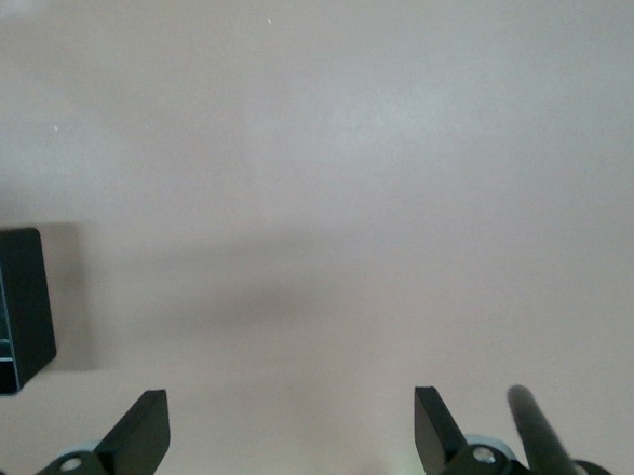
Prompt: How far does the camera sit from pixel <480, 144> (centimeters)?
Response: 62.5

Prompt: Is distance camera to pixel <124, 9> smaller than 100 centimeters?
Response: yes

Prompt: camera to pixel <77, 78> distance pls
Measure in centimeters.
Response: 62.2

